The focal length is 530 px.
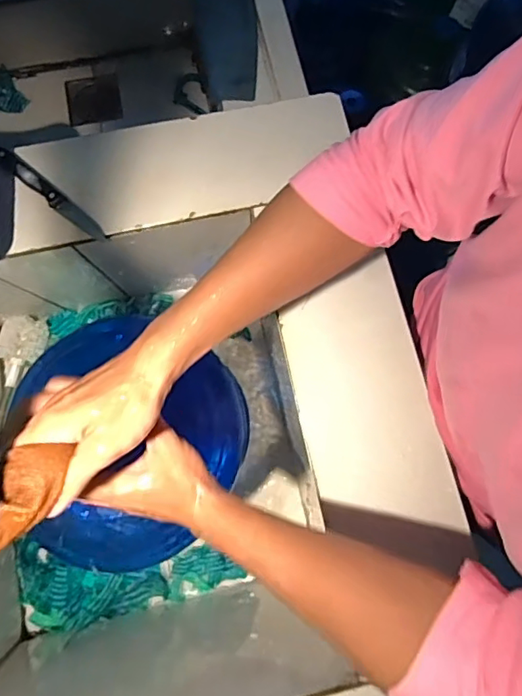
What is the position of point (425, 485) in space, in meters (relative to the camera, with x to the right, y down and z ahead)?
(0.167, 0.130, 0.579)

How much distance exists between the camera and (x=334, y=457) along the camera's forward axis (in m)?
0.580

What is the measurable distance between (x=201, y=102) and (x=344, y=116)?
492 millimetres

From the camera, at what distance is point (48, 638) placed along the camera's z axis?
92.5 cm

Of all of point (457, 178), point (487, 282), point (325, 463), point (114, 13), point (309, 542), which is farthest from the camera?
point (114, 13)

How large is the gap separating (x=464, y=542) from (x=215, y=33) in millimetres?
787

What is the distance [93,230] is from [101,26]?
0.619 metres

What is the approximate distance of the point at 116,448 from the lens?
1.232ft

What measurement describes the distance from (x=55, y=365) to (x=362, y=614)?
37.9 centimetres

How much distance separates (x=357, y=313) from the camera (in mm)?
604

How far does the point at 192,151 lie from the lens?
2.021 ft

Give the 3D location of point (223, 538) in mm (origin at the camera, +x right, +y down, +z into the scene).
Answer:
(-31, 144, 462)

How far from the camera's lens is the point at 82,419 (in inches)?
14.79

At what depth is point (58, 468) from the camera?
14.47 inches

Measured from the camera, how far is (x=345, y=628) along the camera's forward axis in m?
0.407

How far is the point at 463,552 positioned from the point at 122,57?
1020 mm

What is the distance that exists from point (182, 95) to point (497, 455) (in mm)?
908

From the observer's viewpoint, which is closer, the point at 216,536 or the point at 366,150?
the point at 366,150

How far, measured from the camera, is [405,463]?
0.581m

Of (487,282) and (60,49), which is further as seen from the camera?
(60,49)

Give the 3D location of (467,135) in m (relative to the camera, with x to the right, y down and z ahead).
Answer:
(0.121, -0.126, 0.292)

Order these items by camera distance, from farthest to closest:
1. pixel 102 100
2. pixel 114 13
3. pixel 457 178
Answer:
1. pixel 102 100
2. pixel 114 13
3. pixel 457 178

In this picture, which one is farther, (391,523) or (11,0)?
(11,0)
